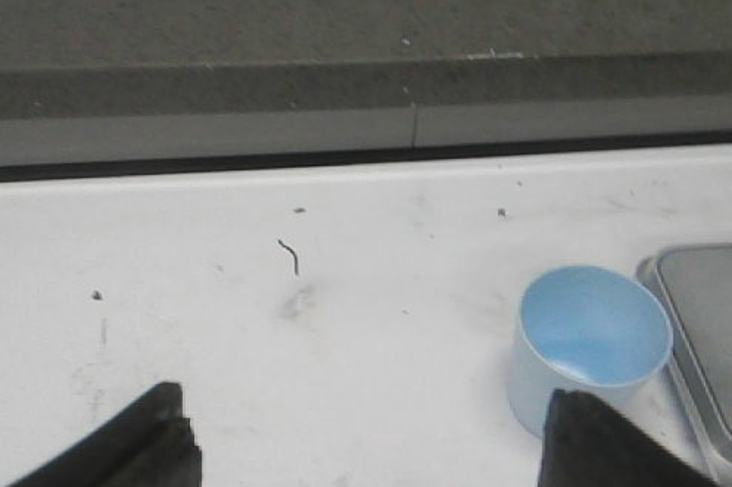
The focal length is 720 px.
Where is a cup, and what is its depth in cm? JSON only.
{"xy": [592, 330], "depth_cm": 41.3}
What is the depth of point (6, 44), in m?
0.47
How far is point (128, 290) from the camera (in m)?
0.47
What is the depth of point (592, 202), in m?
0.53
